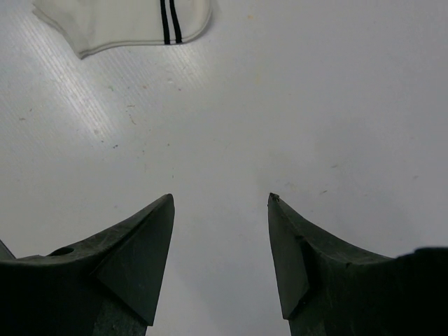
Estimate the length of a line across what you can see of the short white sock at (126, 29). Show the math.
True size ≈ 16.5 cm
Opposite edges: (57, 29), (203, 29)
Size in the image = 203 - 57 = 146 px
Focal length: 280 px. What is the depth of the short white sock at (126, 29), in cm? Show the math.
Depth = focal length · true size / size in the image = 280 · 16.5 / 146 = 31.6 cm
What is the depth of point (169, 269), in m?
0.358
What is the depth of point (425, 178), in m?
0.378
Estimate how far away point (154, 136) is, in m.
0.335
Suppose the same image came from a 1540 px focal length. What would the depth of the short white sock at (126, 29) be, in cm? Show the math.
Depth = focal length · true size / size in the image = 1540 · 16.5 / 146 = 174.0 cm
